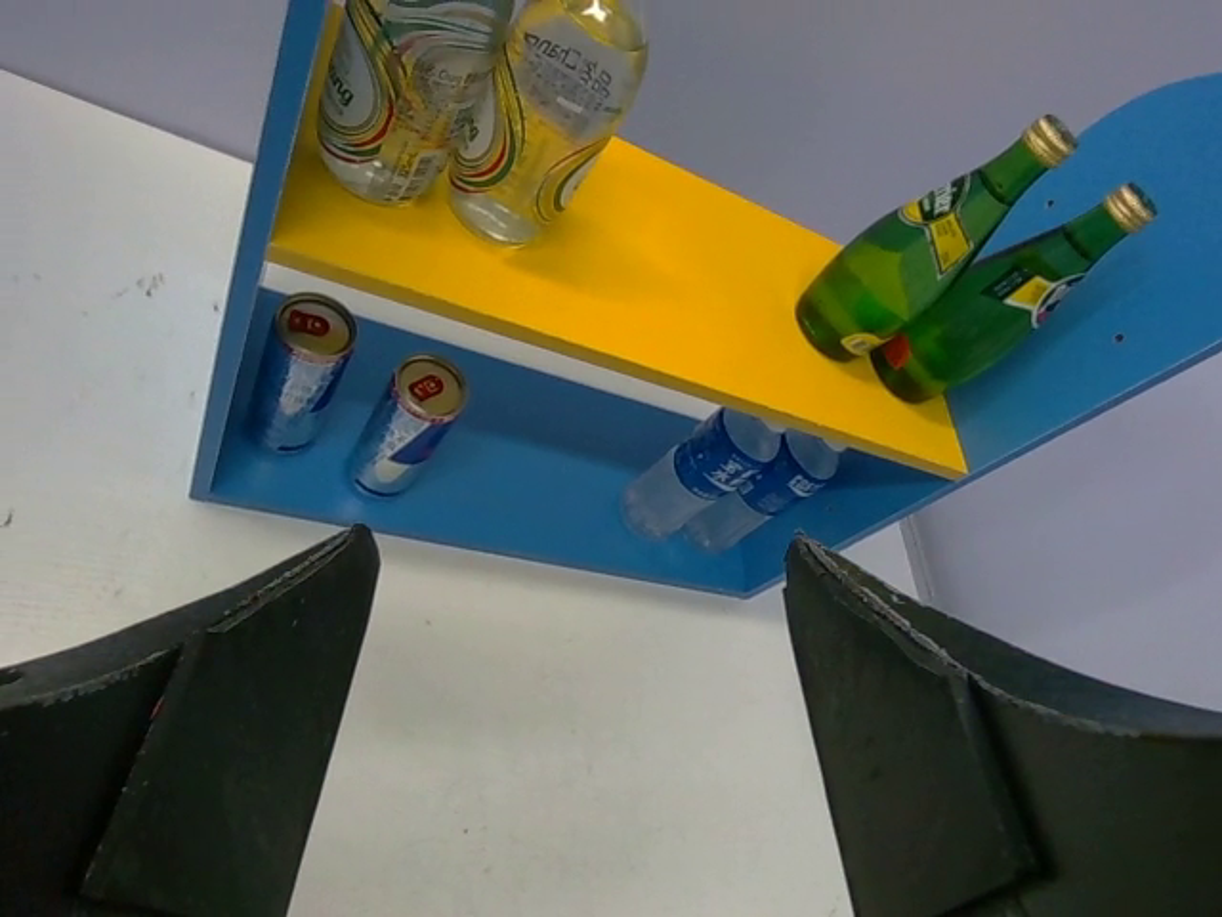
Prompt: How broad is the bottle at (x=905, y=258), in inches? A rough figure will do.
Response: 2 inches

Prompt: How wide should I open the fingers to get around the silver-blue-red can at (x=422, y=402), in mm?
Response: 48 millimeters

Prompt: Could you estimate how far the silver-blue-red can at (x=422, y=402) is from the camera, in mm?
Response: 494 millimeters

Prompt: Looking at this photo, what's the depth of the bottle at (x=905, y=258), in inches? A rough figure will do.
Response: 18 inches

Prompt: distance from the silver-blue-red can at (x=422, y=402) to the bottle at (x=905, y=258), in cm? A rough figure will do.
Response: 32 centimeters

